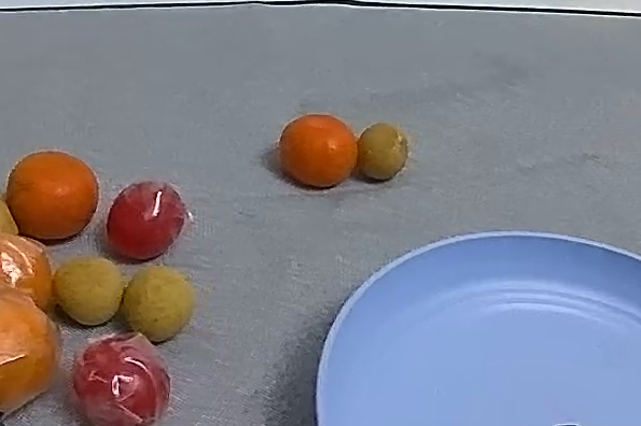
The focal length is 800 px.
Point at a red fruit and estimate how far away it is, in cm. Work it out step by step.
Position in the image: (121, 382)
Edge pixels: (77, 405), (163, 362)
Apparent size = sqrt((163 - 77)^2 + (405 - 362)^2) = 96 px
Actual size ≈ 3.1 cm
Depth = focal length * actual size / apparent size = 800 * 3.1 / 96 = 25.8 cm
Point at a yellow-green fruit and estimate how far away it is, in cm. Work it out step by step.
Position in the image: (156, 299)
Edge pixels: (128, 284), (189, 320)
Apparent size = sqrt((189 - 128)^2 + (320 - 284)^2) = 71 px
Actual size ≈ 2.5 cm
Depth = focal length * actual size / apparent size = 800 * 2.5 / 71 = 28.2 cm
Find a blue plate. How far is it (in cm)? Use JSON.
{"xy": [479, 343], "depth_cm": 29.8}
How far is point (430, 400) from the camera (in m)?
0.274
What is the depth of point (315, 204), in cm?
36.8
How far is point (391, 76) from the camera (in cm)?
47.7
